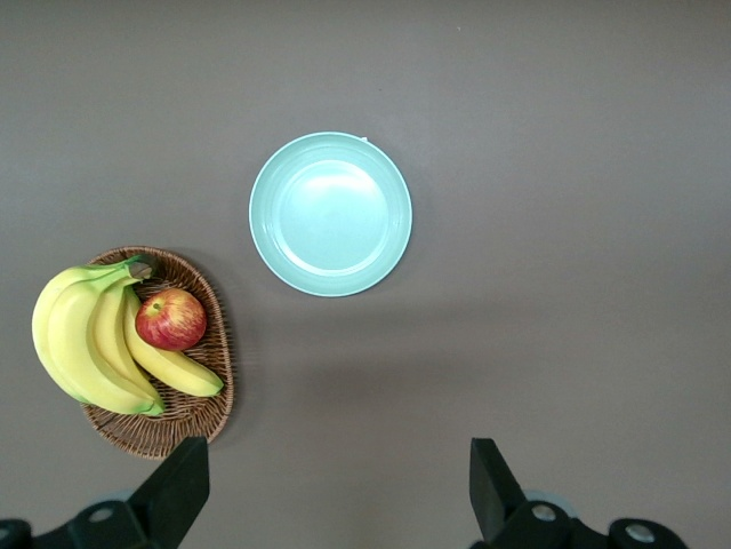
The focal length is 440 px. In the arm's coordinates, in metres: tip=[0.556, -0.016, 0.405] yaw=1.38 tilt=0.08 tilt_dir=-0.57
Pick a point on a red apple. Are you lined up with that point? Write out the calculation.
Red apple: pixel (173, 319)
Where the gripper would land: (370, 278)
Gap right in the image ≈ -0.231 m
Gap up in the image ≈ -0.038 m
Image right, in the arm's axes = (cos(yaw), sin(yaw)) = (cos(1.38), sin(1.38)) = (0.190, 0.982)
Image up, in the arm's axes = (-sin(yaw), cos(yaw)) = (-0.982, 0.190)
Move = gap right * image right + gap up * image up = -0.231 * (0.190, 0.982) + (-0.038) * (-0.982, 0.190) = (-0.007, -0.234) m
Target = tip + move = (0.556, -0.016) + (-0.007, -0.234) = (0.549, -0.250) m
Length of the move = sqrt((-0.007)^2 + (-0.234)^2) = 0.234 m
Lined up (within 0.02 m)? 0.234 >= 0.02, so no
